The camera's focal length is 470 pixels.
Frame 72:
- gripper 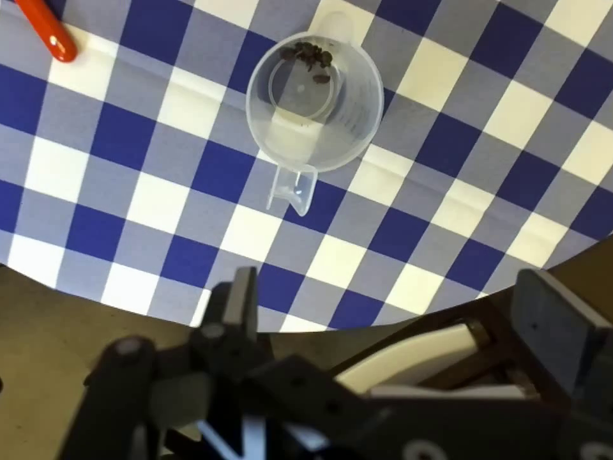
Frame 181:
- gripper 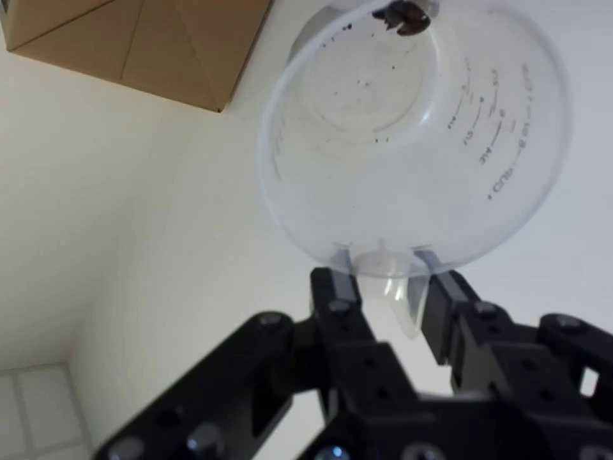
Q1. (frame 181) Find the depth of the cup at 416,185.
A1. Roughly 18 centimeters from the viewpoint.

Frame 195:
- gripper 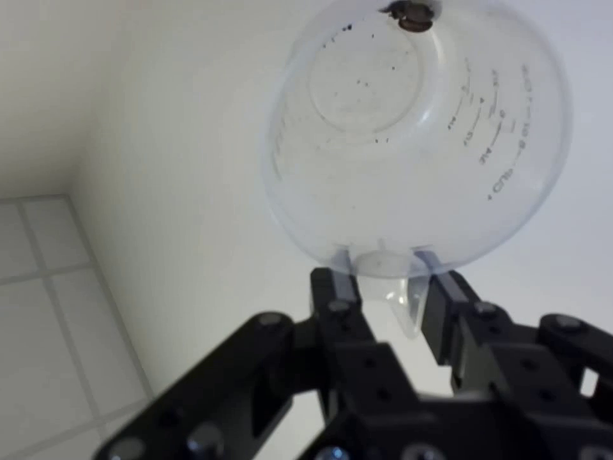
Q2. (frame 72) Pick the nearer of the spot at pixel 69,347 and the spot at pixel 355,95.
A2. The closer one is the spot at pixel 355,95.

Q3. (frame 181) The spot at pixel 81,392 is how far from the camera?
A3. 111 centimeters, roughly.

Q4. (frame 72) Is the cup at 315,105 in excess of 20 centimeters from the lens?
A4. yes

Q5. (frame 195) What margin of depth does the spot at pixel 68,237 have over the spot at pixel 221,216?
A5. By about 43 centimeters.

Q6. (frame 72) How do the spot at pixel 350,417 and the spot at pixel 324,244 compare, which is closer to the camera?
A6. That would be the spot at pixel 350,417.

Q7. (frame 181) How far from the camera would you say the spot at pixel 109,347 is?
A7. It's 103 centimeters away.

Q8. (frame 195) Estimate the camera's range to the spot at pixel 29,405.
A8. Its depth is about 94 centimeters.

